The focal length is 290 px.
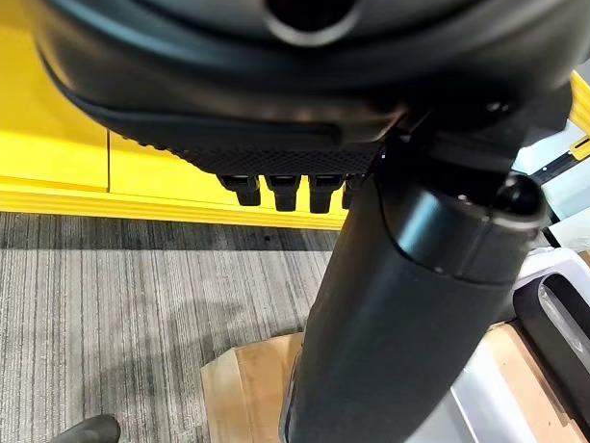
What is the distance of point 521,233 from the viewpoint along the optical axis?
63 millimetres

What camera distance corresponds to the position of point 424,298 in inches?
2.86

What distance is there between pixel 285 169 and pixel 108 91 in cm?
4.5

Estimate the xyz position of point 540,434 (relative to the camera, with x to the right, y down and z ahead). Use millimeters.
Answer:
(269, 233, 295)

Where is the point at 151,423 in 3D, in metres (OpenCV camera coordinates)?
(-0.237, 0.333, 0.478)

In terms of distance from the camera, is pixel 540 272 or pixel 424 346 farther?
pixel 540 272

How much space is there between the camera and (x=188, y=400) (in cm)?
51.8

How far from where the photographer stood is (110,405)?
471 millimetres

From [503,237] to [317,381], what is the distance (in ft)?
0.247

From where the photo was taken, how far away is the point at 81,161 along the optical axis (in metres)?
0.428

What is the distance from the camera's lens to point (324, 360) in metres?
0.094

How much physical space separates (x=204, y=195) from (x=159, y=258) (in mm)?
240

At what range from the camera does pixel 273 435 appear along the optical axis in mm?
388

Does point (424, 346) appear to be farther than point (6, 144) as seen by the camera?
No

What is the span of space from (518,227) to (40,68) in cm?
65.6

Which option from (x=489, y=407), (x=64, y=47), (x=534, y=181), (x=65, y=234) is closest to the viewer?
(x=64, y=47)

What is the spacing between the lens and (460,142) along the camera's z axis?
0.064 meters

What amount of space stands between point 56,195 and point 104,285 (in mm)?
249

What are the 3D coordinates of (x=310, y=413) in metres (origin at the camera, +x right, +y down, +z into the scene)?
(0.006, 0.074, 0.109)

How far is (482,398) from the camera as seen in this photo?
0.183 metres

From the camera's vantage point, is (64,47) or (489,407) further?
(489,407)

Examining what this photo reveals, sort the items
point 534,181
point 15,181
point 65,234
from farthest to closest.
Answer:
1. point 65,234
2. point 15,181
3. point 534,181

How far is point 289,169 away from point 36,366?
0.611 m
